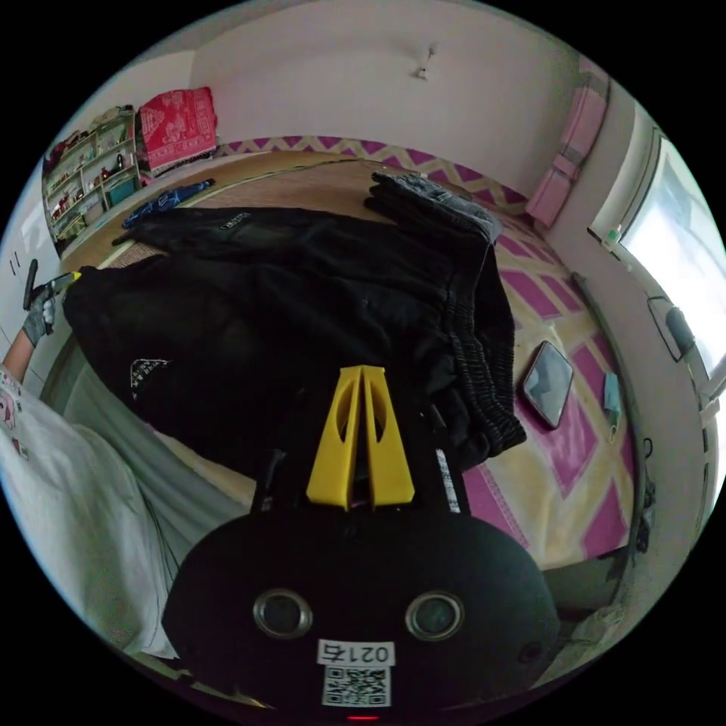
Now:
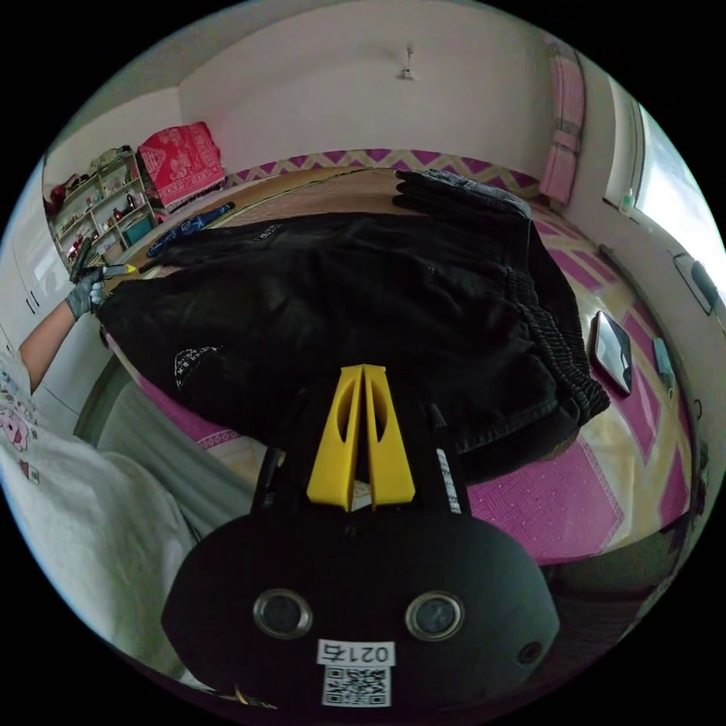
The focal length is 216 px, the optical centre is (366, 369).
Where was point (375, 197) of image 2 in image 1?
[350, 195]
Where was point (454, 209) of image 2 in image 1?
[420, 221]
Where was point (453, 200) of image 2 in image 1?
[420, 212]
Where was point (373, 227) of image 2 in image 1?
[332, 232]
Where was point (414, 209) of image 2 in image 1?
[383, 215]
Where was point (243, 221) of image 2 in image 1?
[216, 203]
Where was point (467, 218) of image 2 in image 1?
[431, 232]
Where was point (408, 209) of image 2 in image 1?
[377, 213]
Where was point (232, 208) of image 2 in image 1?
[211, 185]
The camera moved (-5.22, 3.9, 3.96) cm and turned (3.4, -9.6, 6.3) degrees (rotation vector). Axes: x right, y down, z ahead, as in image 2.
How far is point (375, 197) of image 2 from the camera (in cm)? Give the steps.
In image 1: (350, 195)
Lens distortion: too large to triangulate
Depth by eye ≈ 72.6 cm
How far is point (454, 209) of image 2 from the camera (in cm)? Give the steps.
In image 1: (420, 221)
Lens distortion: too large to triangulate
Depth by eye ≈ 49.1 cm
